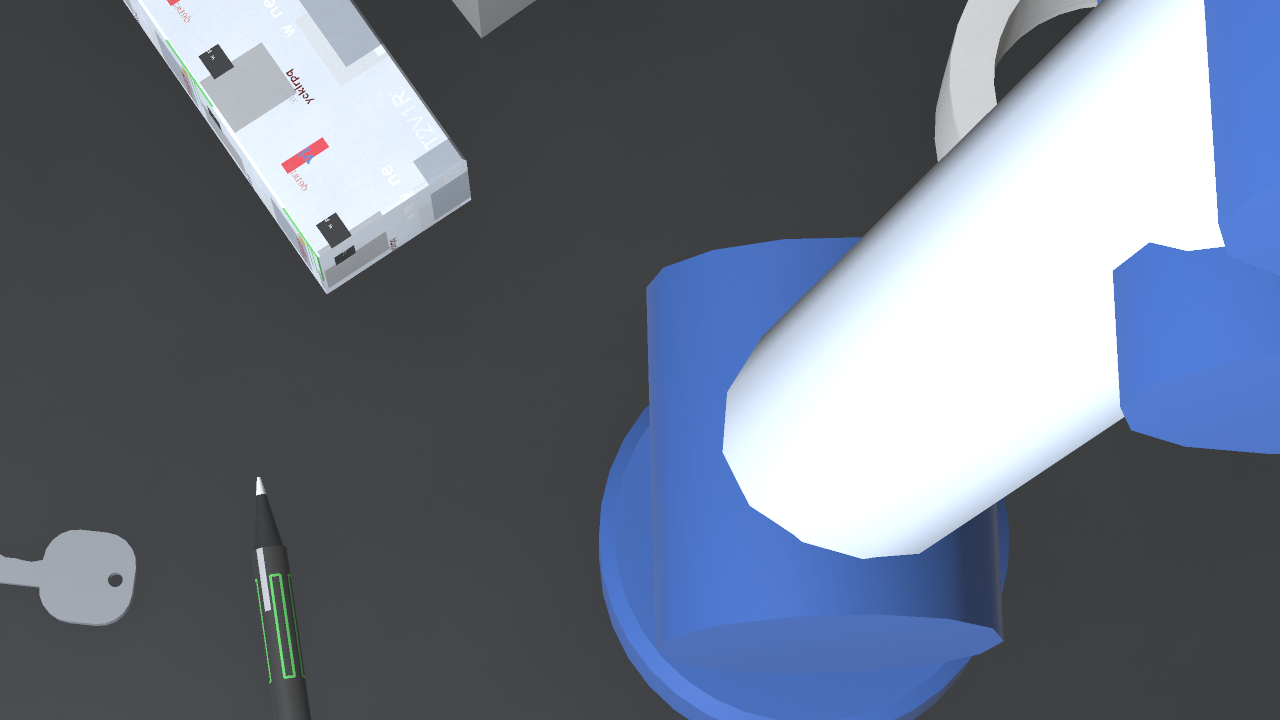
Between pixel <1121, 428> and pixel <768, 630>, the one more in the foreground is pixel <768, 630>.
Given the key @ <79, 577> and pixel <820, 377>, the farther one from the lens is the key @ <79, 577>.
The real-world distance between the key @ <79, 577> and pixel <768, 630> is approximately 0.232 meters.
